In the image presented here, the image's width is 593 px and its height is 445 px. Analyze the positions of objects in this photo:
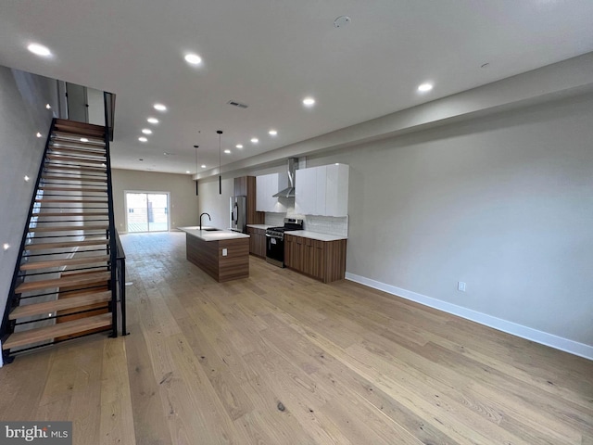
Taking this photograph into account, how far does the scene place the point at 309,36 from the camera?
6.57 ft

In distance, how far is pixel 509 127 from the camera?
289cm

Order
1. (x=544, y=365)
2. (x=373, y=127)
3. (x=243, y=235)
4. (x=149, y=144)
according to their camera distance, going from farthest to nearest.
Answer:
1. (x=149, y=144)
2. (x=243, y=235)
3. (x=373, y=127)
4. (x=544, y=365)

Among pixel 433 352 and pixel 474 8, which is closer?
pixel 474 8

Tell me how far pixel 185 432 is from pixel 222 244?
3233 millimetres

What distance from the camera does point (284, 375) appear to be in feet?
6.98

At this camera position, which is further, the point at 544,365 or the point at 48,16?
the point at 544,365

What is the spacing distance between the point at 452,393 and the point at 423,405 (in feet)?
1.15

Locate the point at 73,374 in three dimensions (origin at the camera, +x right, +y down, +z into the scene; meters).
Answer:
(-2.02, 1.37, 2.09)

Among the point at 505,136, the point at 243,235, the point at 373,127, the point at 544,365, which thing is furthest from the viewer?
the point at 243,235

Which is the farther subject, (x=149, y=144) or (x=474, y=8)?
(x=149, y=144)

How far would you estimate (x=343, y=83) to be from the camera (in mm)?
2795

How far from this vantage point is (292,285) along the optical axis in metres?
4.51

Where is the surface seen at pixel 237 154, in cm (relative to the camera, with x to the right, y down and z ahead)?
(-180, -208, 706)

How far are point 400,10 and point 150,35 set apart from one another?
207cm

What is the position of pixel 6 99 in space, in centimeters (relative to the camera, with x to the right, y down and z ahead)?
(-318, -135, 254)

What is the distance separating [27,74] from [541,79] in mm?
6309

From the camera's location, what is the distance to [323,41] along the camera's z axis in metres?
2.06

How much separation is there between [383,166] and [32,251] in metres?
5.80

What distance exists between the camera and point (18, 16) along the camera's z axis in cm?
182

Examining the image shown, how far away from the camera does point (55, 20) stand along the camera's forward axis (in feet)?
6.14

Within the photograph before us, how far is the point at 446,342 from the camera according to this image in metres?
2.71

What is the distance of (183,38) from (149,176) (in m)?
11.0
